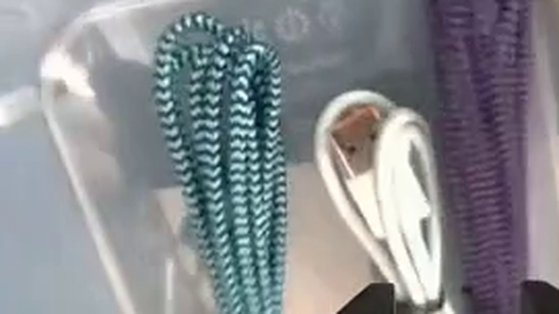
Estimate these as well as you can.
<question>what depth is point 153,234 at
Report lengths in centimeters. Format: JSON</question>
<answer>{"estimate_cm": 19.5}</answer>
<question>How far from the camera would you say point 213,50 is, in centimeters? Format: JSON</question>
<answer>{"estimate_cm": 16.6}</answer>
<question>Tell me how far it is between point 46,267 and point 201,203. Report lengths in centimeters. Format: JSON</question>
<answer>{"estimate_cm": 6.0}</answer>
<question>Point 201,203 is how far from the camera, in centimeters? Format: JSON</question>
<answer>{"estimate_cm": 16.6}</answer>
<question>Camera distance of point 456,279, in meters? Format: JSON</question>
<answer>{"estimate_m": 0.169}</answer>
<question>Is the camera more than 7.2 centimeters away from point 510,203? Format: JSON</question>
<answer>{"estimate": true}</answer>
